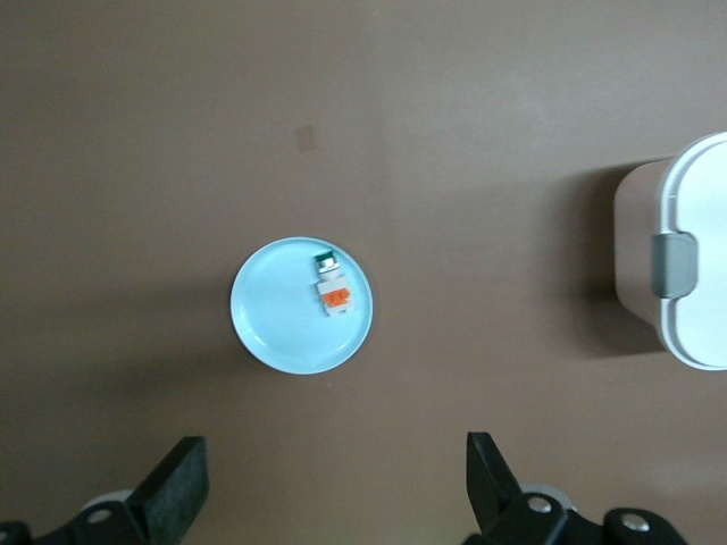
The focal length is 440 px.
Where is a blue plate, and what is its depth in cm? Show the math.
Pixel: (284, 326)
Opposite edges: (231, 305), (372, 305)
Apparent size = 372 - 231 = 141 px
True size ≈ 18.4 cm
Distance from the camera = focal length × true size / apparent size = 440 × 18.4 / 141 = 57.4 cm
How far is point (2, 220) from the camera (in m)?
0.57
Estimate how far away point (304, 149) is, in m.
0.55
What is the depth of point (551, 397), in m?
0.61
